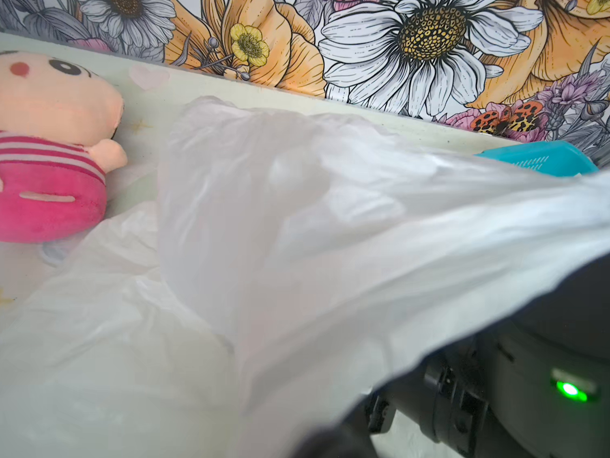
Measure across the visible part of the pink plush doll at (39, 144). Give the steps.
Actual size ~ 16.5 cm
Edge pixels: (39, 54), (39, 241)
Size in pixels = 241 - 54 = 187 px
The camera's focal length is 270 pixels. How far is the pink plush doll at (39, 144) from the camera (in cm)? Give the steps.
Depth = focal length * actual size / size in pixels = 270 * 16.5 / 187 = 23.8 cm
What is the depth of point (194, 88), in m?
0.412
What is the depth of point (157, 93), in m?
0.386
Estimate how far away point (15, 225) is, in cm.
21.7
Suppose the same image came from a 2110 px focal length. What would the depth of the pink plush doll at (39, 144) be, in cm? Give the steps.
Depth = focal length * actual size / size in pixels = 2110 * 16.5 / 187 = 186.2 cm
